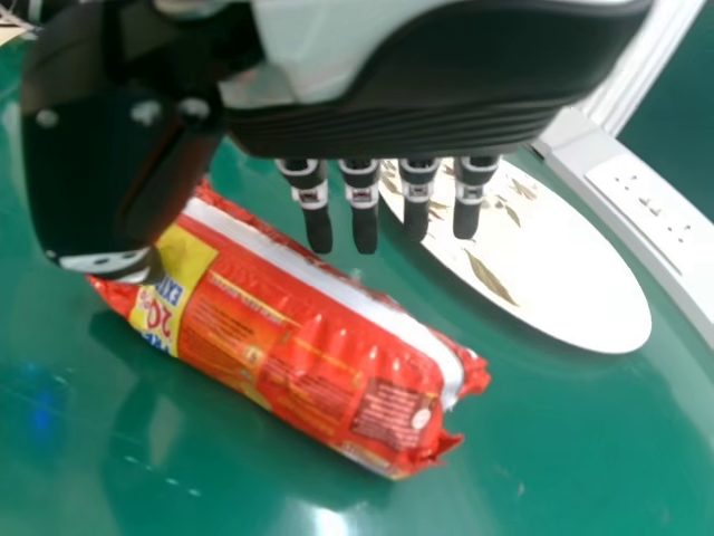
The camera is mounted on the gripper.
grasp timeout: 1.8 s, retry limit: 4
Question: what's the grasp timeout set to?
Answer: 1.8 s

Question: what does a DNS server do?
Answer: It translates domain names into IP addresses.

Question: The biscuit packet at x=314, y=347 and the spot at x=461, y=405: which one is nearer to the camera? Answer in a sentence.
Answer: Between the biscuit packet at x=314, y=347 and the spot at x=461, y=405, the one that comes first in depth is the biscuit packet at x=314, y=347.

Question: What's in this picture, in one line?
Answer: A robotic hand above a red packet and a white leaf-patterned plate on a glossy green surface.

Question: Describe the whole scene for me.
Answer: A black and white robot hand is hovering over a shiny green surface. Below it is a shiny red packet with a yellow panel, and behind that is a white plate with a leaf pattern. A white strip with sockets runs along the right side.

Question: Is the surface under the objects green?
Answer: Yes, it's a glossy green surface.

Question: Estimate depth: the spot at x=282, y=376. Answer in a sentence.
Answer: From where the picture was taken, the spot at x=282, y=376 is about 125mm away.

